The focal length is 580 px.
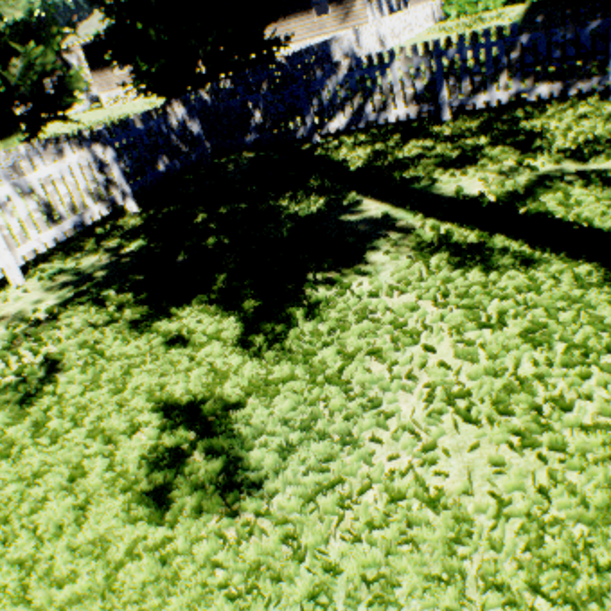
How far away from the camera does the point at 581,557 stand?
2400 mm

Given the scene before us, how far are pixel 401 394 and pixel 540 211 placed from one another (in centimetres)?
288

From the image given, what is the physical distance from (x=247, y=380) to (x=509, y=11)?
29.6 meters

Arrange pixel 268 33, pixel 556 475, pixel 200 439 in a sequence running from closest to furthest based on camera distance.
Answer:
1. pixel 556 475
2. pixel 200 439
3. pixel 268 33

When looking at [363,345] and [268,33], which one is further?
[268,33]

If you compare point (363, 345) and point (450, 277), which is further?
point (450, 277)

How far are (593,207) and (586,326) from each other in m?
2.09

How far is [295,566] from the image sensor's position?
8.82 ft

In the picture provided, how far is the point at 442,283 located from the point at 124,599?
11.0 ft

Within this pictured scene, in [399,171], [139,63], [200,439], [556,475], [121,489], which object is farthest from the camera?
[139,63]

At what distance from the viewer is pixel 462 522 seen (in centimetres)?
263

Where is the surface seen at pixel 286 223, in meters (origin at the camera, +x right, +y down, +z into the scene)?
(-0.23, -1.02, 7.21)

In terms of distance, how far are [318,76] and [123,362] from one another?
25.7 feet

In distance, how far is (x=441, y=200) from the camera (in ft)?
22.1

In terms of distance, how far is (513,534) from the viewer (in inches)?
102

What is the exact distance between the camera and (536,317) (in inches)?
157

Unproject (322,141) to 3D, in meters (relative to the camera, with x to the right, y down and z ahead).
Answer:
(0.35, -3.29, 11.53)

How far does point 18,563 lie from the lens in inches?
125

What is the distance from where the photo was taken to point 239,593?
2623 millimetres

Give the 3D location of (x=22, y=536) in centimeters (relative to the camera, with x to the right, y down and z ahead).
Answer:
(-161, 132, 329)

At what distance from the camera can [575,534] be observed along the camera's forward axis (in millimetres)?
2501

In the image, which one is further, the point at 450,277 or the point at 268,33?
the point at 268,33

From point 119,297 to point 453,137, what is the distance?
5639 mm
